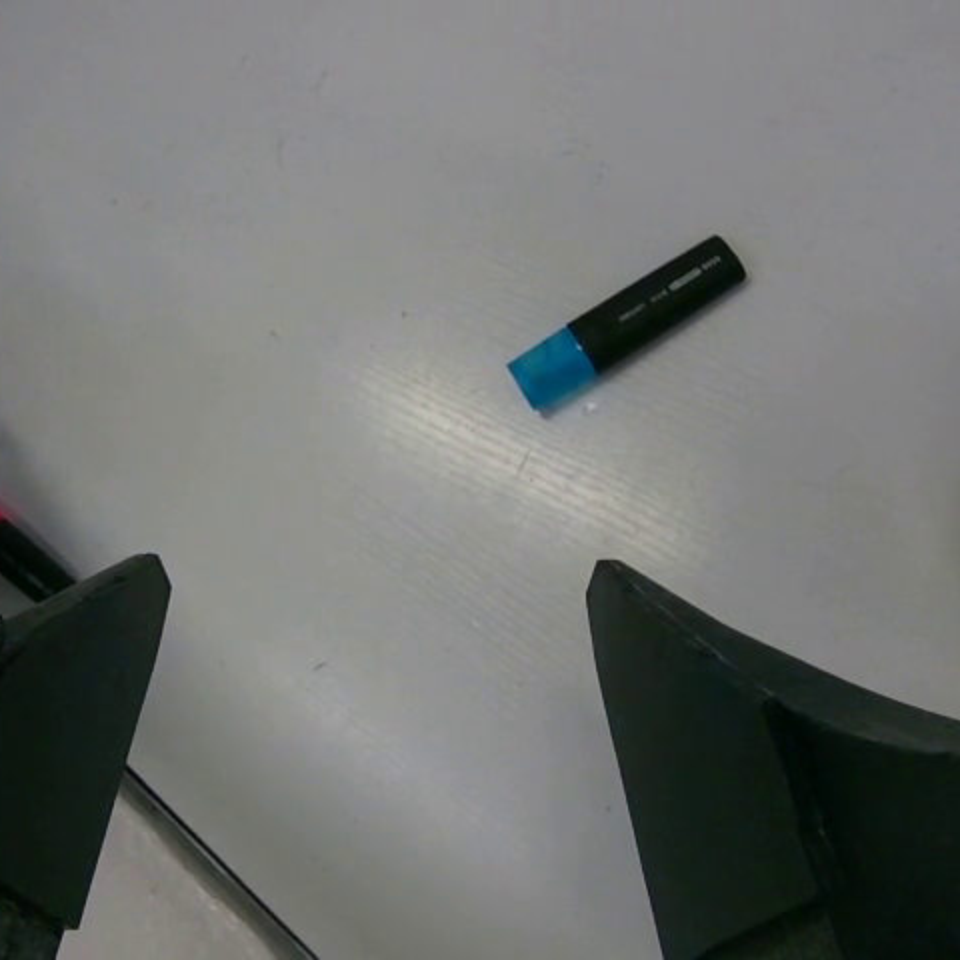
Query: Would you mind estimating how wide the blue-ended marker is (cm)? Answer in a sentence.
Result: It's about 2.4 centimeters across.
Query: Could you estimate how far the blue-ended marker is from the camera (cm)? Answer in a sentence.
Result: I'd estimate 33.1 centimeters.
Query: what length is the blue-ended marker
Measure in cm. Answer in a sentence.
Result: I'd guess 10.3 centimeters.
